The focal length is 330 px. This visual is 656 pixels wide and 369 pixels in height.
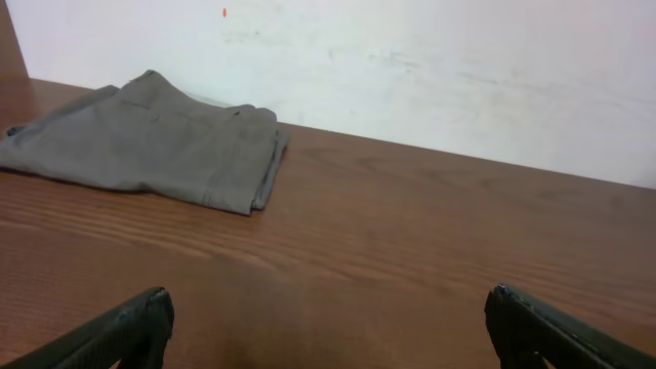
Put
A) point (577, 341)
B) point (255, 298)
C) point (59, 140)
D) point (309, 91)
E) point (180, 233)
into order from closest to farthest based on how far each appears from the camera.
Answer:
point (577, 341) → point (255, 298) → point (180, 233) → point (59, 140) → point (309, 91)

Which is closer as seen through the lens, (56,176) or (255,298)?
(255,298)

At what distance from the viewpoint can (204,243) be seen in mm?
332

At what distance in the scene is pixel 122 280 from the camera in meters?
0.282

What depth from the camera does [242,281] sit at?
11.84 inches

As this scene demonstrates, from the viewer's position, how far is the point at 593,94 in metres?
0.547

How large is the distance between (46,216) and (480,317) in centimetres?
43.4

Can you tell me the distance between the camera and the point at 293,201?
0.416m

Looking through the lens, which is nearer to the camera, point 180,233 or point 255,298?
point 255,298

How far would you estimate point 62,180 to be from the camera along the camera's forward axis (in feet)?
1.234

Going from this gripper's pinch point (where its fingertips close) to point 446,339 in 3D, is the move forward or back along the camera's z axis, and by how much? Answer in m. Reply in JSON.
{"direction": "forward", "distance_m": 0.189}

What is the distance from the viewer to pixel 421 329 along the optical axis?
289 millimetres

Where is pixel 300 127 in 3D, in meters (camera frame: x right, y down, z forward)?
(-0.054, -0.105, 0.605)

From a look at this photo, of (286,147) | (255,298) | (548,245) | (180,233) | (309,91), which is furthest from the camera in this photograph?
(309,91)

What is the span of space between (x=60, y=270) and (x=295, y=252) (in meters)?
0.203

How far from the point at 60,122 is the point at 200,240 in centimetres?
25.5

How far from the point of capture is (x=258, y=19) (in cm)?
52.2

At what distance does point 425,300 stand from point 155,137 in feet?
1.259

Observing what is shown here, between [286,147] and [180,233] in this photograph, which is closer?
[180,233]

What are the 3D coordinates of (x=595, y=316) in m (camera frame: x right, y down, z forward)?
(0.269, 0.133, 0.335)

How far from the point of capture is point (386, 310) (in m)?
0.300

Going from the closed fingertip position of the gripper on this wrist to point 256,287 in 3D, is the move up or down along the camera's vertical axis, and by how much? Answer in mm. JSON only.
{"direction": "down", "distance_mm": 58}

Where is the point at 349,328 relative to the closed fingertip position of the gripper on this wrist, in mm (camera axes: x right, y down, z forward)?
(16, 87, 184)

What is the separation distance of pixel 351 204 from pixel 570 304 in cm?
26.0

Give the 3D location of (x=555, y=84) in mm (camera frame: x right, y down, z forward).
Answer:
(370, -166, 543)

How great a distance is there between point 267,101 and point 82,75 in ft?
1.099

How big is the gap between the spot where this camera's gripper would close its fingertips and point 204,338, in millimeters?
200
